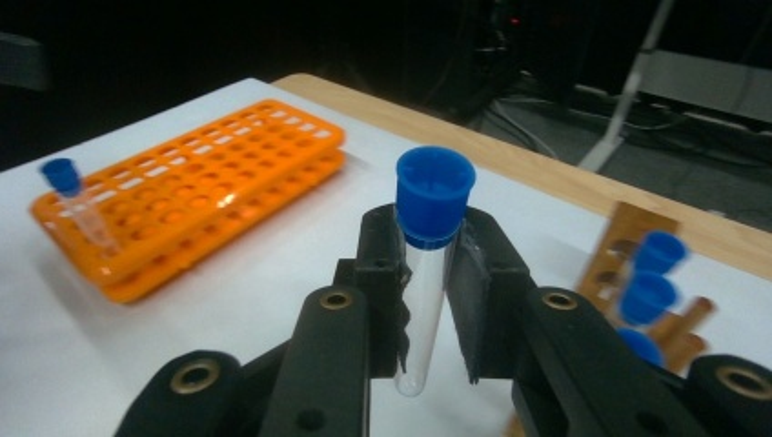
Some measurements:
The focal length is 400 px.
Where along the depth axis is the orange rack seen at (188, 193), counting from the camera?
Somewhere near 0.321 meters.
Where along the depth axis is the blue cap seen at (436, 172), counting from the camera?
Somewhere near 0.069 meters.
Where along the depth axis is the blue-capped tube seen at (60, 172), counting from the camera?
Somewhere near 0.222 meters.
